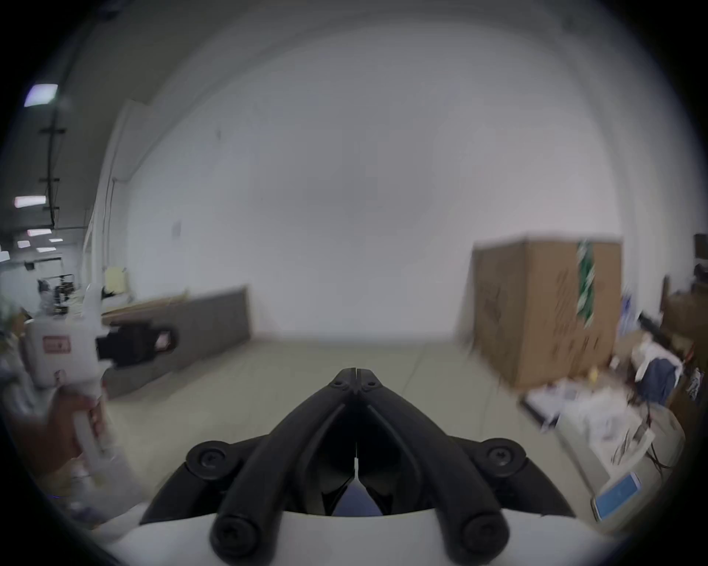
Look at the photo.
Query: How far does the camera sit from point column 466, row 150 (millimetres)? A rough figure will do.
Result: 959
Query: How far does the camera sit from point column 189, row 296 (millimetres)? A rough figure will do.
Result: 1704
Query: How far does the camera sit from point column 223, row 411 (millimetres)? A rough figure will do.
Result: 540
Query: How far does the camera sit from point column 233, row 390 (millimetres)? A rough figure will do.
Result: 684
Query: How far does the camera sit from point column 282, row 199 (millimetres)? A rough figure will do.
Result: 1314
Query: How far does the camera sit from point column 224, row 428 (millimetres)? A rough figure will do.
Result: 454
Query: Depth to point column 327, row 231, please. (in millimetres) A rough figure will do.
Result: 1256
